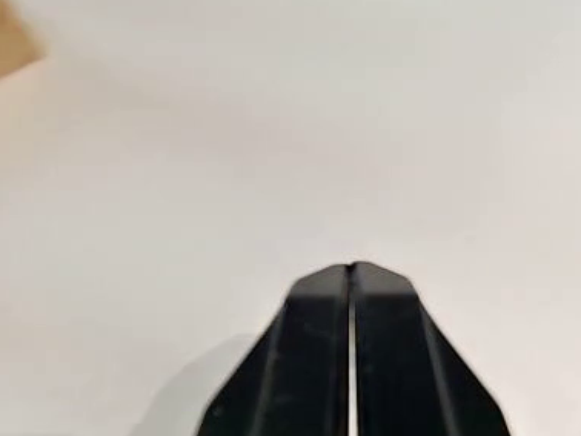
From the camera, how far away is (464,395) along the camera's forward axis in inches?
2.33

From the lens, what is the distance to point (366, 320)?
0.07m

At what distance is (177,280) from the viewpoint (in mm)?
141

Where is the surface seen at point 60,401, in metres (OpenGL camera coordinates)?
(-0.056, -0.046, -0.118)

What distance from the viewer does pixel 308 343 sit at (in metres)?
0.07

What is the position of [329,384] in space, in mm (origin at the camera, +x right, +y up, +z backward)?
(5, -23, -61)

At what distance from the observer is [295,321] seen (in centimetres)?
7.2

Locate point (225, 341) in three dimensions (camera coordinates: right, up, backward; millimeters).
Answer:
(-18, -35, -130)

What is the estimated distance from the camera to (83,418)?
0.380ft

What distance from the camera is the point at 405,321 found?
0.229 ft

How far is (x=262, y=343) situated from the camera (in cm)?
6.9

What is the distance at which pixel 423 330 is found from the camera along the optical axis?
6.8 cm
